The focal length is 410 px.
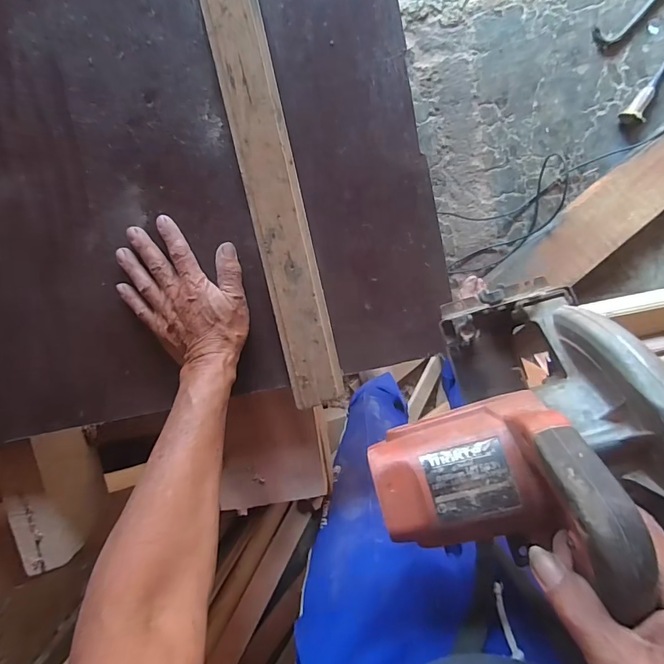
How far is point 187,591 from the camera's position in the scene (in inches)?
12.24

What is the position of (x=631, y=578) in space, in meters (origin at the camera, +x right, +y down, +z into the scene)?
(0.154, 0.125, 0.237)

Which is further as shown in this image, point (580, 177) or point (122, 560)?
point (580, 177)

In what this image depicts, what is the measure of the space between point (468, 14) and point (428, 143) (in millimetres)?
324

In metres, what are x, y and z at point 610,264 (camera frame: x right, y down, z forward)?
(0.709, -0.183, 1.074)

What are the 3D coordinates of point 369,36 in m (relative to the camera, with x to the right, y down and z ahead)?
(0.037, -0.303, 0.390)

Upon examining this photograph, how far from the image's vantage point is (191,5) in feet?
1.26

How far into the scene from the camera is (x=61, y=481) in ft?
1.94

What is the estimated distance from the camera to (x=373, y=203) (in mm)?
433

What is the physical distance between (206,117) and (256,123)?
0.198 feet

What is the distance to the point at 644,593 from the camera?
24.3cm

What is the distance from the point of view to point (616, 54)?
3.220ft

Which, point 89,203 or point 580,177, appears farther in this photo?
point 580,177

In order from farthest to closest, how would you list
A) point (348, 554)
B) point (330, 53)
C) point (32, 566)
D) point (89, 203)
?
point (32, 566), point (348, 554), point (89, 203), point (330, 53)

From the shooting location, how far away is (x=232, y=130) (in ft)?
1.33

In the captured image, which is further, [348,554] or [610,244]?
[610,244]

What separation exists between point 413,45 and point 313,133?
0.83m

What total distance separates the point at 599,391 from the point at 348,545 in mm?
341

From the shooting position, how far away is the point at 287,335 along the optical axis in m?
0.46

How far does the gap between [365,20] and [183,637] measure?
540mm

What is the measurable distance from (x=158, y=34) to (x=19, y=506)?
2.010 ft

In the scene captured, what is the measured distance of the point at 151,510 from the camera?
323 mm

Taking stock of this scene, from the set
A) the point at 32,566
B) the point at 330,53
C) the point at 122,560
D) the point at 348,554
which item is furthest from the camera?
the point at 32,566
